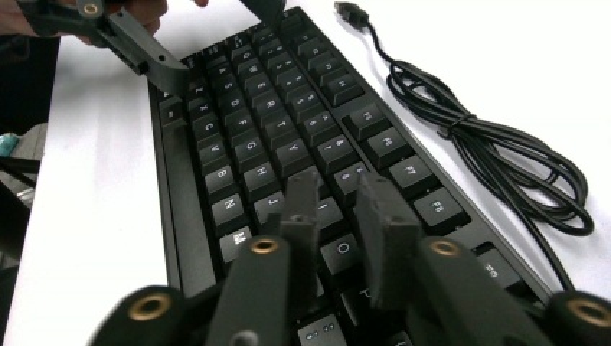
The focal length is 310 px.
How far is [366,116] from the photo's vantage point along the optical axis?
155mm

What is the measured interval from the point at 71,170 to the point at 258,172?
152 millimetres

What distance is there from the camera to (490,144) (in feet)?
0.490

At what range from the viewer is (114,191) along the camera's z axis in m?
0.194

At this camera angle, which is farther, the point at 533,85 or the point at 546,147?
the point at 533,85

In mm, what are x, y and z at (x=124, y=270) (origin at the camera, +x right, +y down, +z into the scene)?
(-93, 50, 160)

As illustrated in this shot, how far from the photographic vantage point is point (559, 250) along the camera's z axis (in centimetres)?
12.3

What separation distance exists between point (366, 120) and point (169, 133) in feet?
0.385

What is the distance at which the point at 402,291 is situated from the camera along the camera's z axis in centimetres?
7.5

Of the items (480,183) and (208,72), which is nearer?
(480,183)

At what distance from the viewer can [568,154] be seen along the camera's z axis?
5.69 inches

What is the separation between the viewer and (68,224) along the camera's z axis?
187 mm

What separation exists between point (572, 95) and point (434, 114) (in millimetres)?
74

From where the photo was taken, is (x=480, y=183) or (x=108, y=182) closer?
(x=480, y=183)

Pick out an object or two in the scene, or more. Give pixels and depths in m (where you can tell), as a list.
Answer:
- keycap [332,216]: 0.130 m
- cable [503,166]

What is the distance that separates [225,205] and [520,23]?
21.8 cm

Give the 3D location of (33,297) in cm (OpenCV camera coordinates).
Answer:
(-14.2, 6.5, 16.3)

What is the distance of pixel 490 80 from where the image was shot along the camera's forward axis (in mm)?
181
